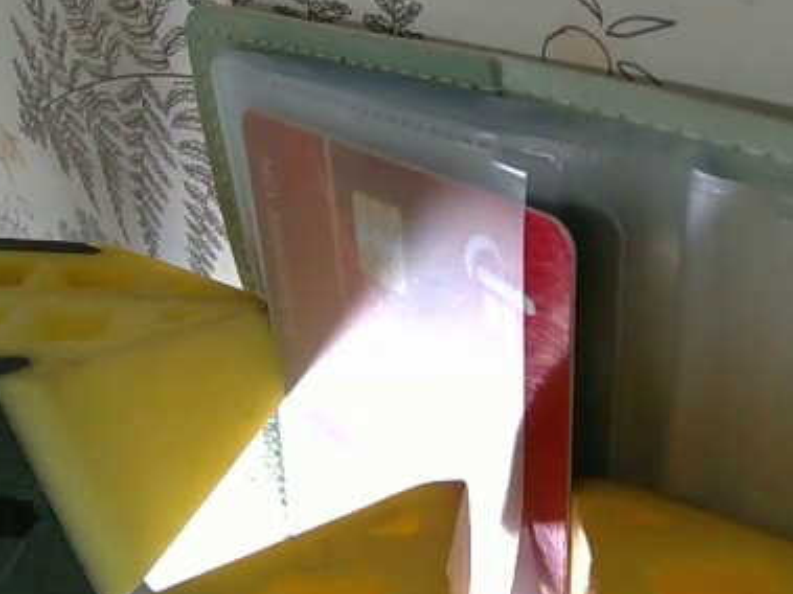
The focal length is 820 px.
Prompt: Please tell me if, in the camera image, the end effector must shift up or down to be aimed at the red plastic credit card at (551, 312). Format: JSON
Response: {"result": "up"}

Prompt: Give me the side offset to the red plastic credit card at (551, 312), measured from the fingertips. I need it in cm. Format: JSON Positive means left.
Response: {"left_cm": -0.3}

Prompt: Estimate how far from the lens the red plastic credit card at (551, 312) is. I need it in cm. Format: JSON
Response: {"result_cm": 8.0}

